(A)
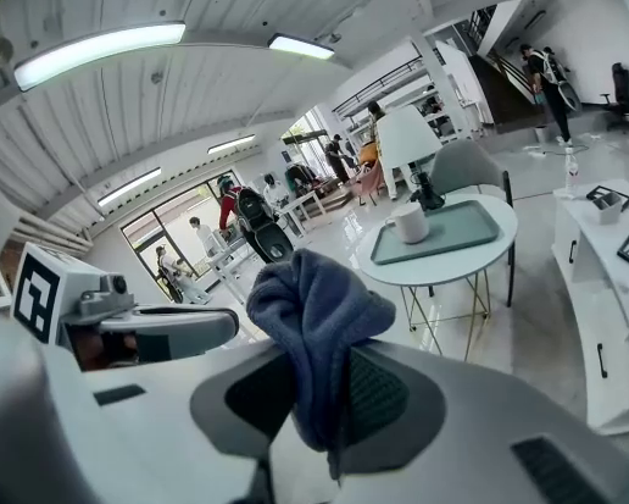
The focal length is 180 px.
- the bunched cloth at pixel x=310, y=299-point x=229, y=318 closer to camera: The bunched cloth at pixel x=310, y=299
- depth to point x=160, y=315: 11.1cm
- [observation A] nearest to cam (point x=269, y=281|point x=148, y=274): Point x=269, y=281
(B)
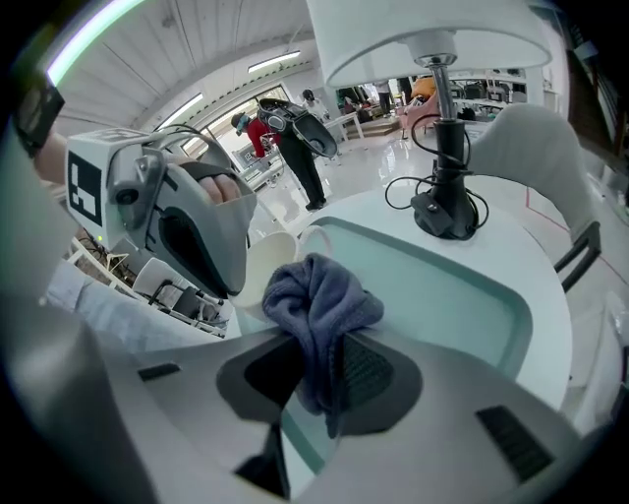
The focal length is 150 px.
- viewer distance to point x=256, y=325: 19.9cm
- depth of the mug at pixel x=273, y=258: 14.7cm
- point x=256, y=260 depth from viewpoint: 14.5cm
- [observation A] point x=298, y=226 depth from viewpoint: 318.0cm
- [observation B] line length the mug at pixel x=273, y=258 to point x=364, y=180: 196.4cm
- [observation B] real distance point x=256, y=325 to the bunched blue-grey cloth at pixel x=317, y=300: 16.2cm
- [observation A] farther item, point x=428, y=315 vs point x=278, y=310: Point x=428, y=315
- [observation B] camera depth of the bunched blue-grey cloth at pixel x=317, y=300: 9.3cm
